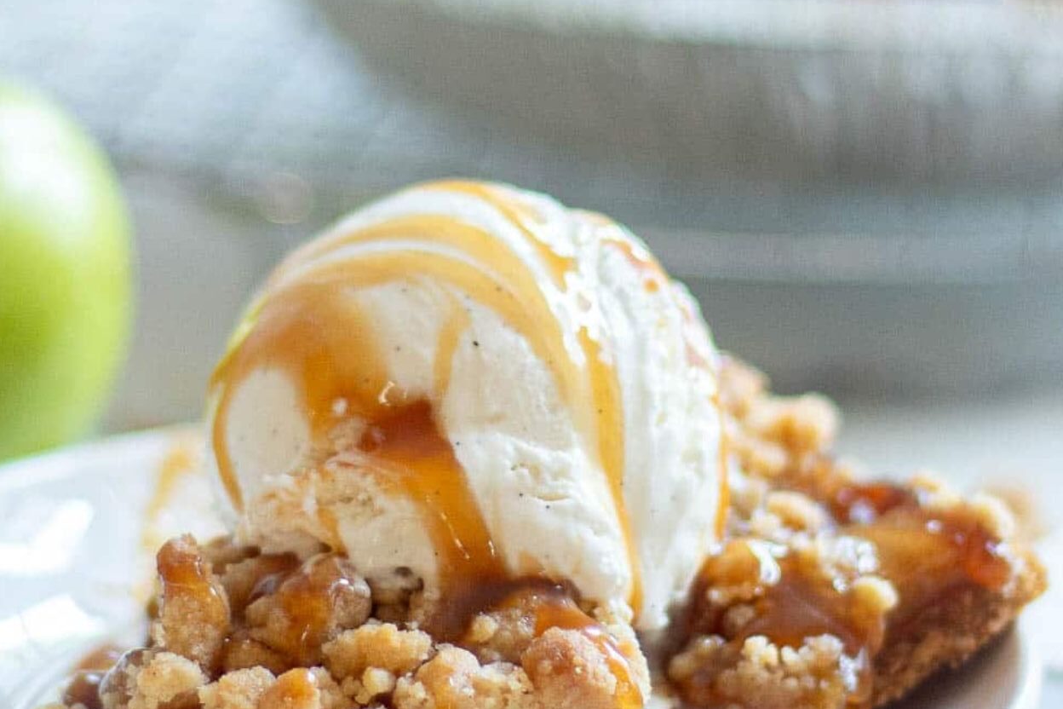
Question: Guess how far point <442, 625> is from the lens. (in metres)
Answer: Roughly 0.377 metres.

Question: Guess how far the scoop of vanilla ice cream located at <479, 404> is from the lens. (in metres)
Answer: Roughly 0.386 metres.

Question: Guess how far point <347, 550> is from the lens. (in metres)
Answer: Roughly 0.381 metres.

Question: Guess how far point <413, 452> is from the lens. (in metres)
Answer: Roughly 0.383 metres.

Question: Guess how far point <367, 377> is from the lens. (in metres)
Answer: Roughly 0.388 metres.

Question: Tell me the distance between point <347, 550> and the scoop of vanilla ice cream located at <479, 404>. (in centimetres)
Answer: roughly 2.5 centimetres

